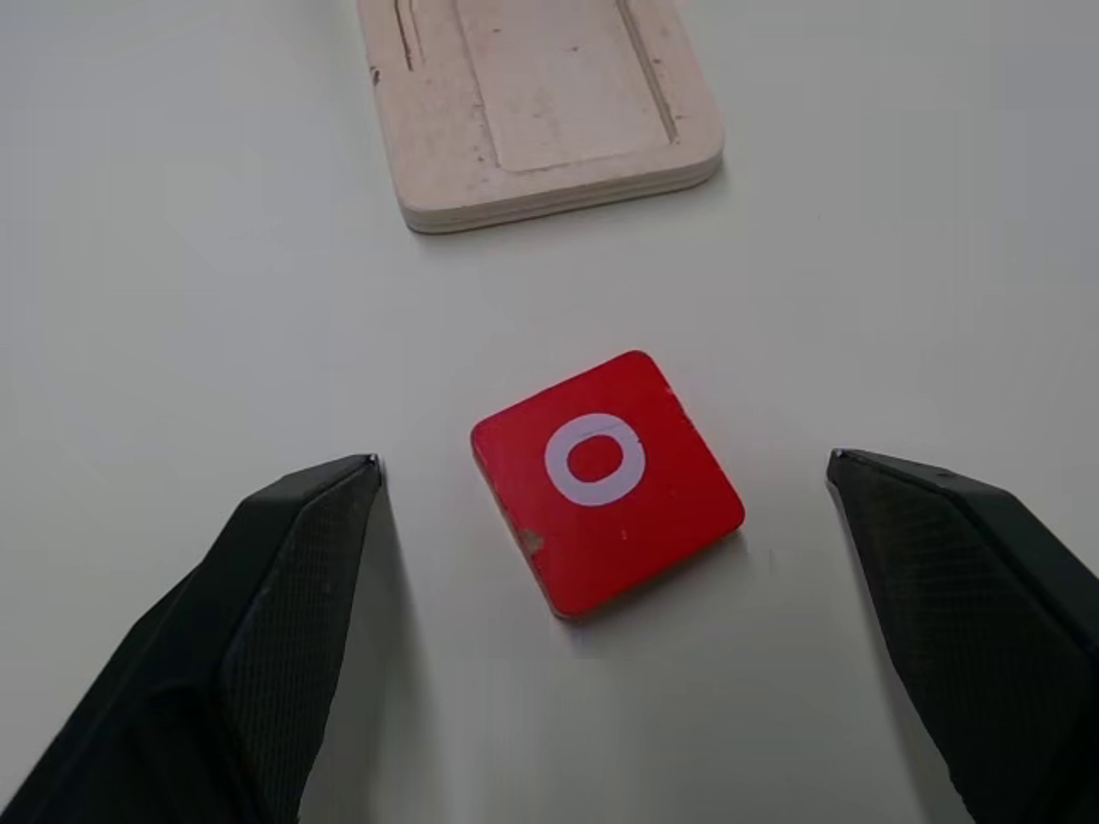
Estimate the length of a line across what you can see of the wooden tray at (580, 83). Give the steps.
True size ~ 5.9 cm
Edge pixels: (381, 120), (695, 63)
Size in pixels = sqrt((695 - 381)**2 + (120 - 63)**2) = 319 px
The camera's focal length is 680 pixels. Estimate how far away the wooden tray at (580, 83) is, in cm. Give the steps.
Distance from the camera = focal length * true size / size in pixels = 680 * 5.9 / 319 = 12.6 cm
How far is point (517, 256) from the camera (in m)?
0.118
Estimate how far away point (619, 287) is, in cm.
11.6
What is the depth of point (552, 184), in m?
0.116
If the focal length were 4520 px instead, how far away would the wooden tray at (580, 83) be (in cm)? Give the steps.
Distance from the camera = focal length * true size / size in pixels = 4520 * 5.9 / 319 = 83.6 cm
